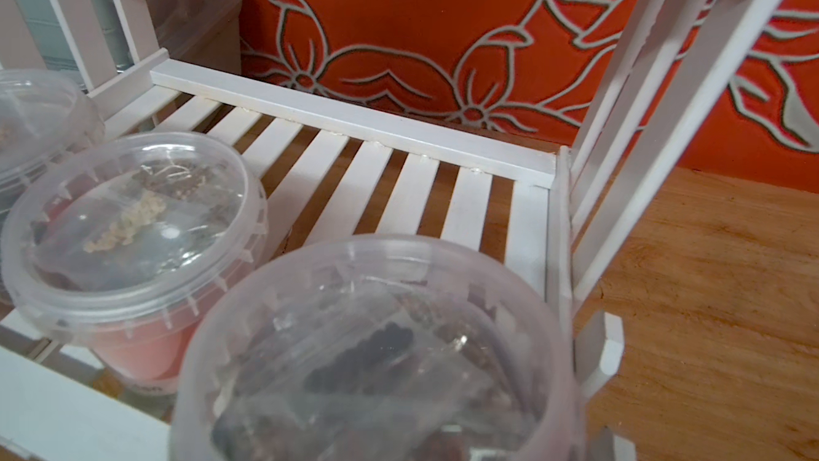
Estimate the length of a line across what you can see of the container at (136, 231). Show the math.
Real size ≈ 6.9 cm
Edges: (67, 341), (200, 134)
Size in the image = √((200 − 67)² + (341 − 134)²) = 246 px
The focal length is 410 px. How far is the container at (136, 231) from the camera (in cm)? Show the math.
Distance = focal length × real size ÷ size in the image = 410 × 6.9 ÷ 246 = 11.5 cm
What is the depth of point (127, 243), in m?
0.118
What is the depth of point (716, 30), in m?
0.110
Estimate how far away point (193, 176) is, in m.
0.138
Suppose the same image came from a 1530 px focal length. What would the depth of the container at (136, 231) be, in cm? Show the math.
Distance = focal length × real size ÷ size in the image = 1530 × 6.9 ÷ 246 = 42.9 cm
